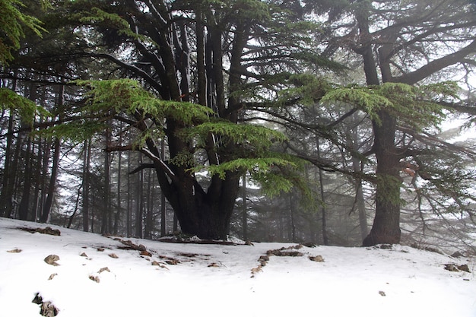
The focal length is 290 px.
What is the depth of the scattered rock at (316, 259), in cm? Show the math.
Opposite edges: (308, 258), (323, 258)
True span ≈ 31.5 cm
Span in pixels = 323 − 308 = 15 px
Distance from the camera = focal length × true span ÷ span in pixels = 290 × 31.5 ÷ 15 = 609.0 cm
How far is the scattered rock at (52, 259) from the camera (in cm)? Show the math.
Opposite edges: (44, 259), (59, 259)
True span ≈ 19.6 cm
Span in pixels = 59 − 44 = 15 px
Distance from the camera = focal length × true span ÷ span in pixels = 290 × 19.6 ÷ 15 = 378.9 cm
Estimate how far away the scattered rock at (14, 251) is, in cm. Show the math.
Opposite edges: (7, 250), (22, 250)
True span ≈ 19.9 cm
Span in pixels = 22 − 7 = 15 px
Distance from the camera = focal length × true span ÷ span in pixels = 290 × 19.9 ÷ 15 = 384.7 cm
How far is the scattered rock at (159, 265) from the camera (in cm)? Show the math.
Opposite edges: (151, 263), (168, 268)
True span ≈ 28.7 cm
Span in pixels = √((168 − 151)² + (268 − 263)²) = 18 px
Distance from the camera = focal length × true span ÷ span in pixels = 290 × 28.7 ÷ 18 = 462.4 cm
